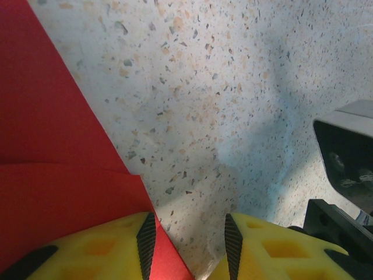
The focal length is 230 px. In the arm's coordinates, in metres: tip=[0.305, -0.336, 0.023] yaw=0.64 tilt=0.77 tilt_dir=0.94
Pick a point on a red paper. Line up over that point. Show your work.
Red paper: at (52, 192)
Going straight down, the gripper lands at: (170, 210)
Offset right in the picture ≈ -0.044 m
Offset up in the picture ≈ 0.026 m
Picture right, in the arm's axes = (cos(yaw), sin(yaw)) = (cos(0.64), sin(0.64)) = (0.802, 0.597)
Picture up, in the arm's axes = (-sin(yaw), cos(yaw)) = (-0.597, 0.802)
Move = offset right * picture right + offset up * picture up = -0.044 * (0.802, 0.597) + 0.026 * (-0.597, 0.802) = (-0.051, -0.005) m
New position = tip + move = (0.305, -0.336) + (-0.051, -0.005) = (0.254, -0.341) m
Length of the move = sqrt((-0.051)^2 + (-0.005)^2) = 0.051 m
Lined up before moving (within 0.02 m)? 0.051 >= 0.02, so no
